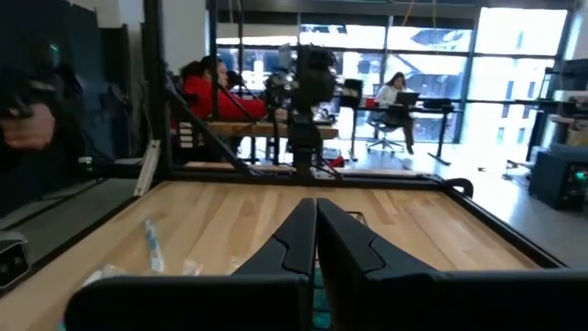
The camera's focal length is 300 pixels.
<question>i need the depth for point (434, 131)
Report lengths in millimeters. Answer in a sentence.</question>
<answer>Relative to the camera, point (434, 131) sits at a depth of 4090 mm.</answer>
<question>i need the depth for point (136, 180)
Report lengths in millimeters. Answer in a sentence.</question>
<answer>Relative to the camera, point (136, 180) sits at a depth of 762 mm.</answer>
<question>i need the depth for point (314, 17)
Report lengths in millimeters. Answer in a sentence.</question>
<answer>Relative to the camera, point (314, 17) sits at a depth of 4193 mm.</answer>
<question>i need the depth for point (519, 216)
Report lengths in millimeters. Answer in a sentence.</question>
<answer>Relative to the camera, point (519, 216) sits at a depth of 2448 mm.</answer>
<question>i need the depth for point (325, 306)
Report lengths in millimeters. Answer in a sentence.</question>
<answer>Relative to the camera, point (325, 306) sits at a depth of 350 mm.</answer>
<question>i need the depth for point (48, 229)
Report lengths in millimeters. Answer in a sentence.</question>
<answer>Relative to the camera, point (48, 229) sits at a depth of 2143 mm.</answer>
